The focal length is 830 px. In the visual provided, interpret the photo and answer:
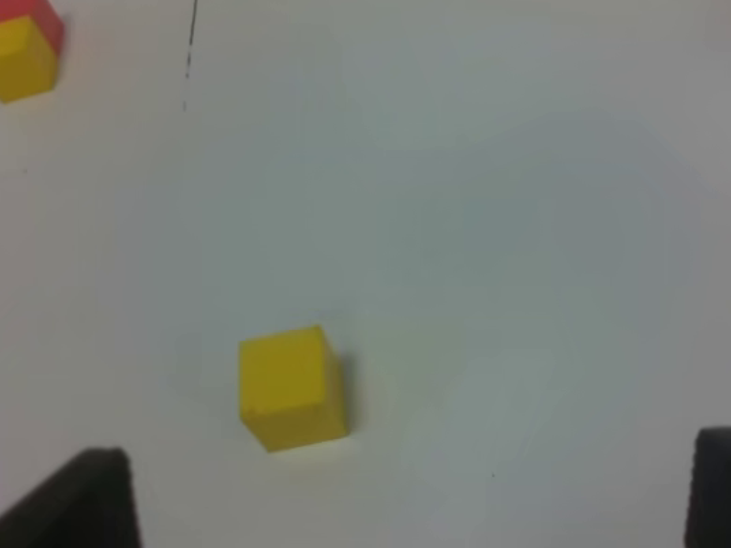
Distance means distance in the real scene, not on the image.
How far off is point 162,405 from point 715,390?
0.892 feet

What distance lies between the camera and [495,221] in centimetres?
47.1

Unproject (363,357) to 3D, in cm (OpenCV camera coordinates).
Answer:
(-0.1, 4.4, 43.4)

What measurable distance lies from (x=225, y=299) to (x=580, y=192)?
0.210 m

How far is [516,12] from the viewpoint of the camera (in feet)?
1.902

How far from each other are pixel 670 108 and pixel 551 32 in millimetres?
107

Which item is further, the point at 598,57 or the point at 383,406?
the point at 598,57

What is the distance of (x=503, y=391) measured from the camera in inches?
16.04

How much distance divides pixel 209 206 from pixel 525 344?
0.716 feet

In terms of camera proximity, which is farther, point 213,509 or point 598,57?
point 598,57

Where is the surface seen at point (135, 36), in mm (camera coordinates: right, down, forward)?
(-176, -183, 645)

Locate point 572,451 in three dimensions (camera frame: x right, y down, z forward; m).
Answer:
(0.095, 0.082, 0.383)

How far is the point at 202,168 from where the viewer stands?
21.30 inches

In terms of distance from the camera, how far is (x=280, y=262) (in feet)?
1.583

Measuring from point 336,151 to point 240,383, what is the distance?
0.197 meters

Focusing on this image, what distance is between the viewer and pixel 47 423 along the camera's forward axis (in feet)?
1.438

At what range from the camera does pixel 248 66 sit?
60.0cm

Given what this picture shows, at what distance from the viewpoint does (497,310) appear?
17.18 inches

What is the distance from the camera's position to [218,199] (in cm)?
52.1

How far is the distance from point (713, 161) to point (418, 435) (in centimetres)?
22.9
